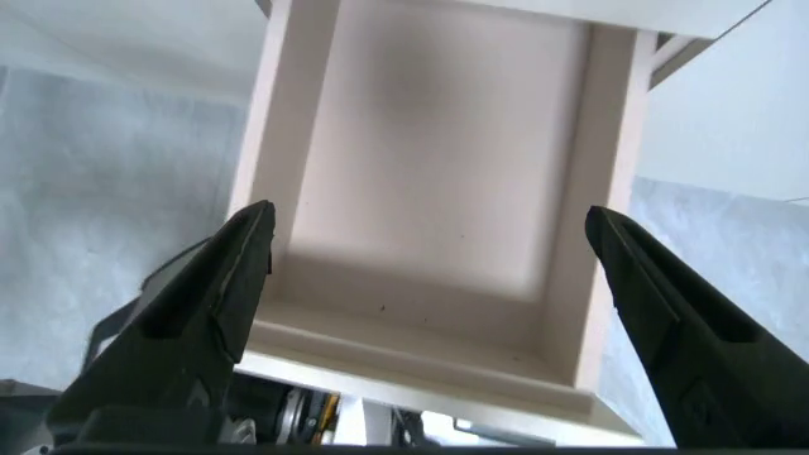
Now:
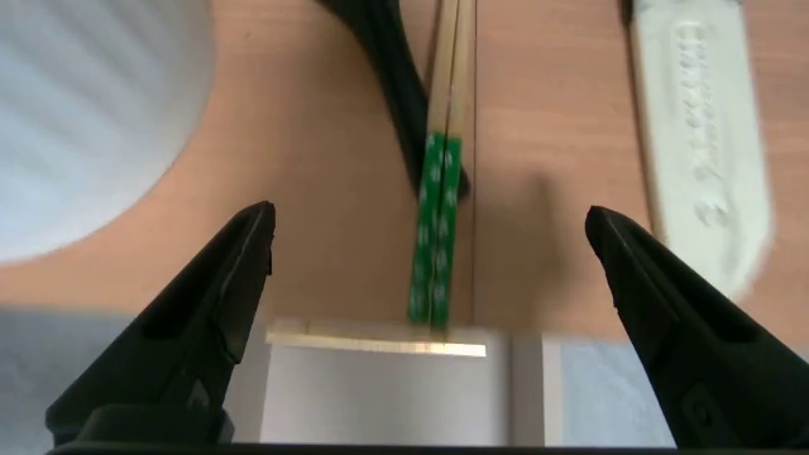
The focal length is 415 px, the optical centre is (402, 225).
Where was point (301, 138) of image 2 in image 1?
out of view
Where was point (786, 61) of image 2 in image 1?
out of view
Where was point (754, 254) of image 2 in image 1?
out of view
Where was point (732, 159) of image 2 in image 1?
out of view
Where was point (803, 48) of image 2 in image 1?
out of view
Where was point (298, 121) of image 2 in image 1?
out of view
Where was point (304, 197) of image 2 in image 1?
out of view
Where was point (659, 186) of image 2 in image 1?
out of view
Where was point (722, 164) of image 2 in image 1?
out of view
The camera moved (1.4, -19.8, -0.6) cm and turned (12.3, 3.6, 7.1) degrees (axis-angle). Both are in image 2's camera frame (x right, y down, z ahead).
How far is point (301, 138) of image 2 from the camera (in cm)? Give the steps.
Match in image 1: out of view, so can't triangulate
Depth ≈ 18.2 cm
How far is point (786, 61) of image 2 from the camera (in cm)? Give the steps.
Match in image 1: out of view, so can't triangulate
Depth ≈ 20.0 cm
